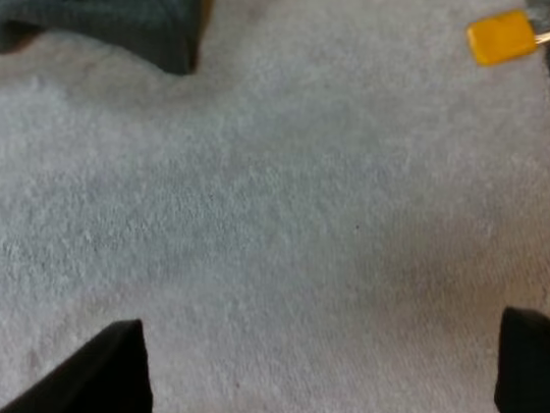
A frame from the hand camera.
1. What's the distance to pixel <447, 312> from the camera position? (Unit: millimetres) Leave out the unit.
320
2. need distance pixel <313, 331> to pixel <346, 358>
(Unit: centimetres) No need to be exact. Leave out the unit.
2
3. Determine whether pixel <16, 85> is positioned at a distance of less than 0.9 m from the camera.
Yes.
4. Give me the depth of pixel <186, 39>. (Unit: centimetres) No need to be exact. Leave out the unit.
36
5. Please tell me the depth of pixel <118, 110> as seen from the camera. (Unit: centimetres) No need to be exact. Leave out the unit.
37
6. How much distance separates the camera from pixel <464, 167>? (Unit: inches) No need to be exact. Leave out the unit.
13
